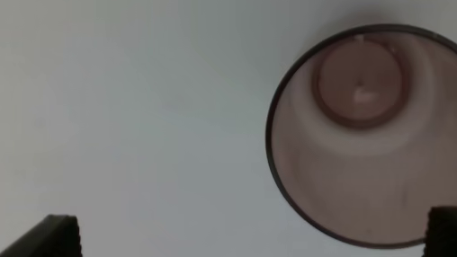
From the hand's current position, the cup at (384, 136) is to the right.
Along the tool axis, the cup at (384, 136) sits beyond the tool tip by 13.3 cm.
